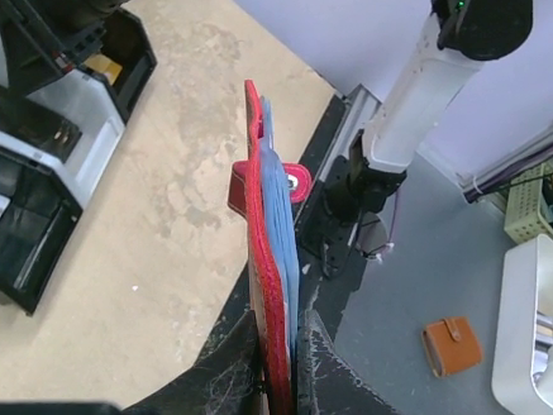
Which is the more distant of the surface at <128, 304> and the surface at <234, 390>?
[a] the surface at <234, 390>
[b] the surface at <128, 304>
[b]
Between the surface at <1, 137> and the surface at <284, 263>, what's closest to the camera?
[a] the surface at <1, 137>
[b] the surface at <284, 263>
[b]
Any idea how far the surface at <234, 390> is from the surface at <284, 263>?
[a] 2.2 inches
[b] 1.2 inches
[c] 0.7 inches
[b]
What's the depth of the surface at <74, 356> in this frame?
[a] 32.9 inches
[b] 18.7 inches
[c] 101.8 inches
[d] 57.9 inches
[b]
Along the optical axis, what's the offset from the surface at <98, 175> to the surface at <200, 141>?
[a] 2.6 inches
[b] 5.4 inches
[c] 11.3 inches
[b]
